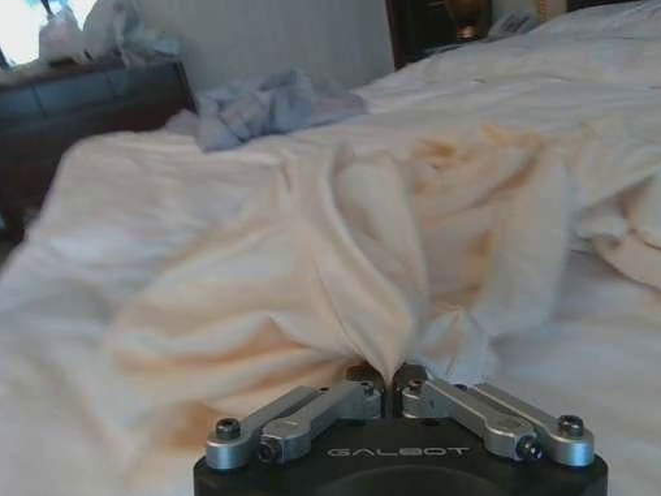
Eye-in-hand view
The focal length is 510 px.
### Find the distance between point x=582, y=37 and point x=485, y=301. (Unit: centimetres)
Approx. 125 cm

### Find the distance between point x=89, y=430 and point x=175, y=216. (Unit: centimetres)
Approx. 41 cm

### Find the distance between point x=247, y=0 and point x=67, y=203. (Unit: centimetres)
Approx. 294 cm

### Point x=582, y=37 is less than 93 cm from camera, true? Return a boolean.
False

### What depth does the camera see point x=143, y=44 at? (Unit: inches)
Approx. 110 in

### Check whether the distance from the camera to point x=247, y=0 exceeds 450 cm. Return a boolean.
False

